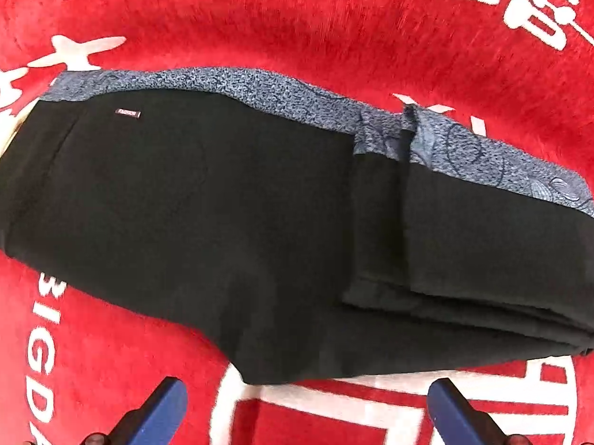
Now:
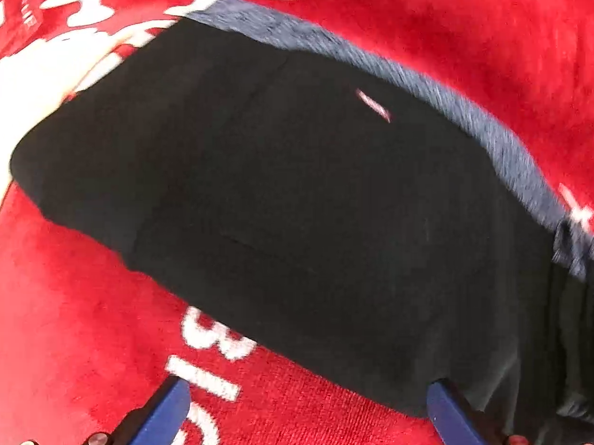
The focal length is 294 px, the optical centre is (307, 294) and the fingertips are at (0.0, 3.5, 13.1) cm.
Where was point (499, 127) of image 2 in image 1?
[237, 71]
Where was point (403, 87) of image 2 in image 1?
[154, 87]
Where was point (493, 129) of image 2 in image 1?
[227, 75]
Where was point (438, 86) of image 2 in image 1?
[176, 71]
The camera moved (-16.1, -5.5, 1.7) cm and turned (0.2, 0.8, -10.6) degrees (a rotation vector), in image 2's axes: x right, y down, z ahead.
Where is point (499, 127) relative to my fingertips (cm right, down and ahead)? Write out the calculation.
In image 1: (237, 71)
Lens distortion: too large to triangulate
Depth ≈ 15.3 cm
Right of the camera ≈ 13.9 cm
Down from the camera ≈ -12.1 cm
Offset = (right, down, depth) - fingertips = (13.9, -12.1, 15.3) - (0.0, 3.5, 13.1) = (13.9, -15.6, 2.2) cm
Between the fingers? no
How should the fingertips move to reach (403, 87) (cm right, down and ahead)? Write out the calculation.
In image 1: (154, 87)
Lens distortion: too large to triangulate
Depth ≈ 15.6 cm
Right of the camera ≈ 6.5 cm
Down from the camera ≈ -14.1 cm
Offset = (right, down, depth) - fingertips = (6.5, -14.1, 15.6) - (0.0, 3.5, 13.1) = (6.5, -17.6, 2.5) cm
Between the fingers? no
